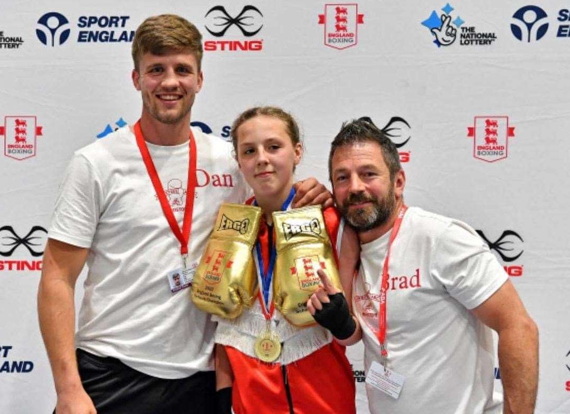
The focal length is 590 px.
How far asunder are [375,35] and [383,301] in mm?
1301

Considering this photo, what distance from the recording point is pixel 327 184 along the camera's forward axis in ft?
8.71

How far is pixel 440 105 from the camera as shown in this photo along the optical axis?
2.60m

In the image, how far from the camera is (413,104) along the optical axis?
8.55 feet

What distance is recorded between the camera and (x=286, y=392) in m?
1.84

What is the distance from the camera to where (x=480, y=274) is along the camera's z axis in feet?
5.78

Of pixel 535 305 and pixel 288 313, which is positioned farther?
pixel 535 305

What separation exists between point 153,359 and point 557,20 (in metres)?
2.18

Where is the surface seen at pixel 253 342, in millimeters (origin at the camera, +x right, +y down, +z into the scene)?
(-102, 433, 1888)

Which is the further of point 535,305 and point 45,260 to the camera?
point 535,305

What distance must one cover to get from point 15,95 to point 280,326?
1.74m

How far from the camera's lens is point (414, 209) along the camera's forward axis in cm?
195

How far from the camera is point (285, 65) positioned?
8.64 ft

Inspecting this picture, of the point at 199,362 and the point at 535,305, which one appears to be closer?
the point at 199,362

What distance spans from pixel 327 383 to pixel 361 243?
1.53 ft

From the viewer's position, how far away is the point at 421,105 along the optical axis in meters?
2.61

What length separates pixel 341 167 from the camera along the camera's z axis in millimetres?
1922

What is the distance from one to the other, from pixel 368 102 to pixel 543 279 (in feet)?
3.62

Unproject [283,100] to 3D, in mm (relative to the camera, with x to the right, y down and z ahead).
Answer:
(-7, -477, 2647)

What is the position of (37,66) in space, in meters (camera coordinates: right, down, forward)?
(-1.14, -0.64, 2.70)

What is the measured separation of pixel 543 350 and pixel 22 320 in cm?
240
